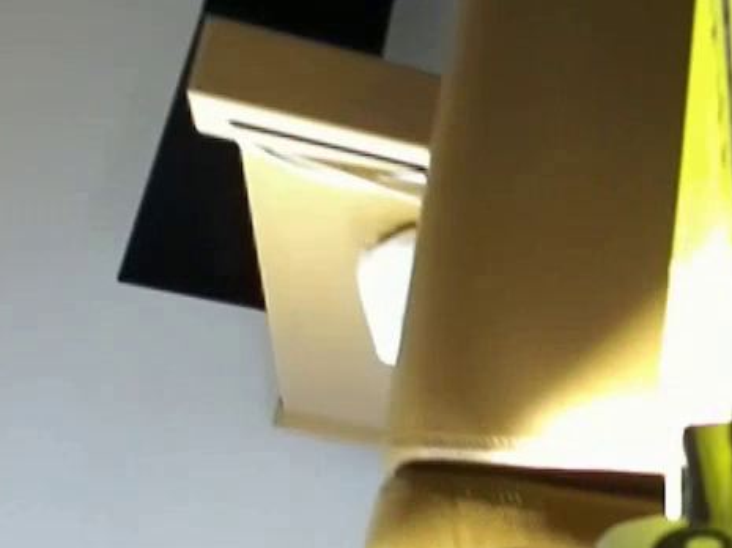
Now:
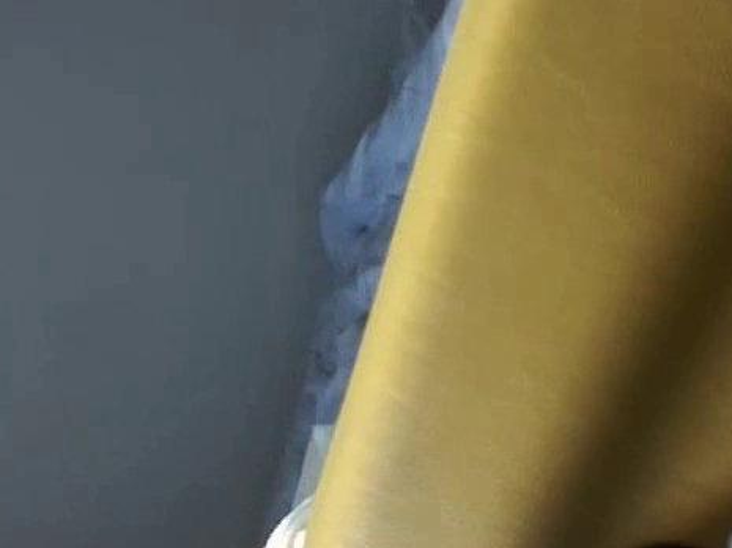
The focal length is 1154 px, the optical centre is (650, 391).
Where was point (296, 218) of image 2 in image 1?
out of view
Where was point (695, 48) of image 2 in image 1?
out of view
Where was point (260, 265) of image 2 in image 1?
out of view
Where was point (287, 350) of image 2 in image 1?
out of view
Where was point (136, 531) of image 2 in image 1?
out of view
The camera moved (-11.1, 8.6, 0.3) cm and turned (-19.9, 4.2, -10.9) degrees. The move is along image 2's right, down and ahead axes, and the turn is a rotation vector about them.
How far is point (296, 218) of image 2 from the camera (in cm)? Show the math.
Same point in image 1: out of view, so can't triangulate
Estimated depth ~ 206.9 cm
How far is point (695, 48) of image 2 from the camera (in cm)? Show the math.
Same point in image 1: out of view, so can't triangulate
Estimated depth ~ 48.0 cm
